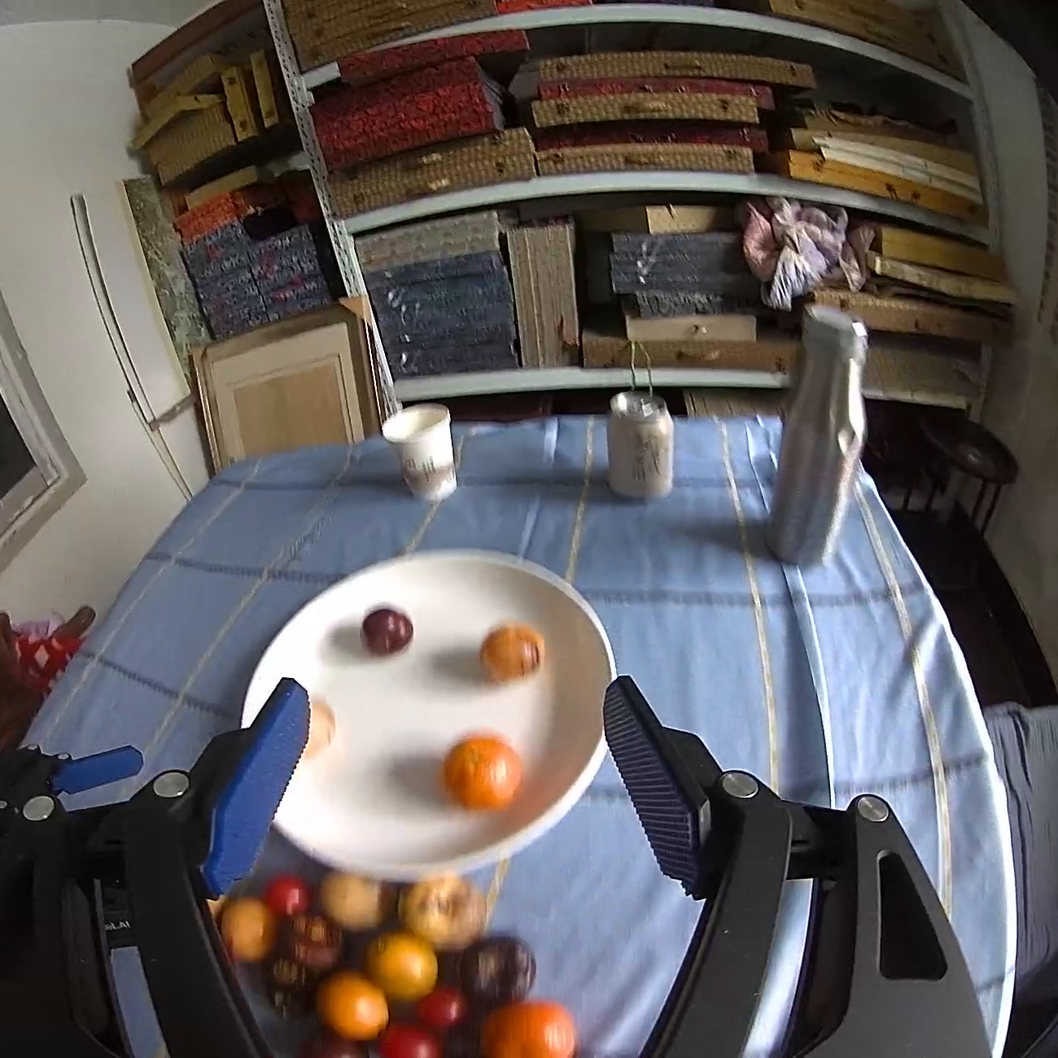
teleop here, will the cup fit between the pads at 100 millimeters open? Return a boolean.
true
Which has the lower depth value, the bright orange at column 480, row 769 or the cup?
the bright orange
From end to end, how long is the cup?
105 millimeters
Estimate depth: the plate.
284 millimeters
